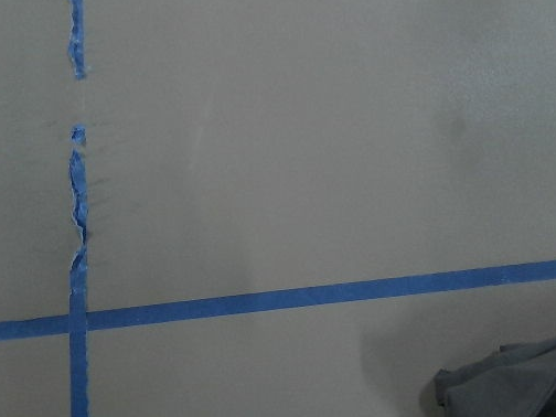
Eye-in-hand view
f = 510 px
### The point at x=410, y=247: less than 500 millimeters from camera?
Yes.

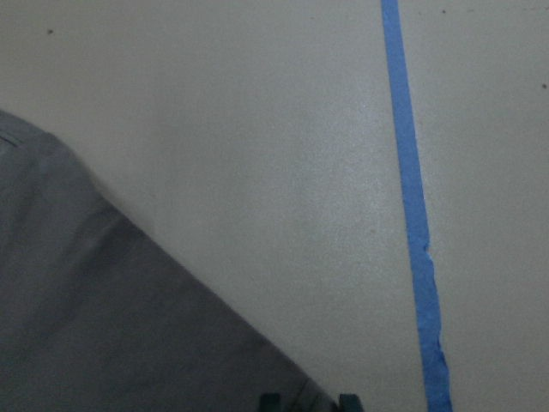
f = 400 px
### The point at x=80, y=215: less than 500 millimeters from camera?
Yes.

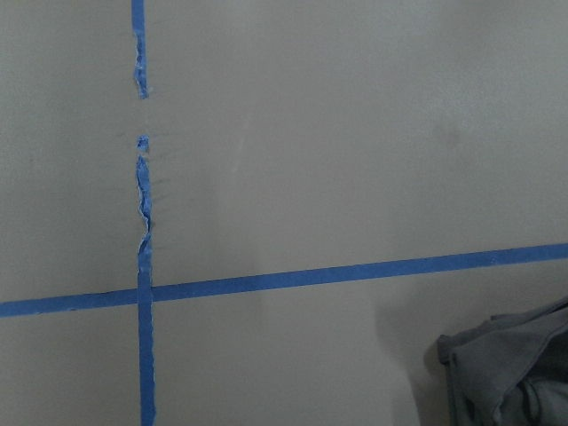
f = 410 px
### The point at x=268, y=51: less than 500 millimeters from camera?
Yes.

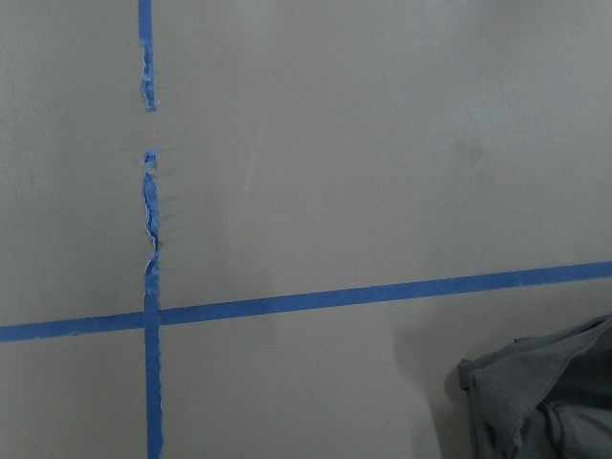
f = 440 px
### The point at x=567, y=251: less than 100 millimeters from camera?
No.

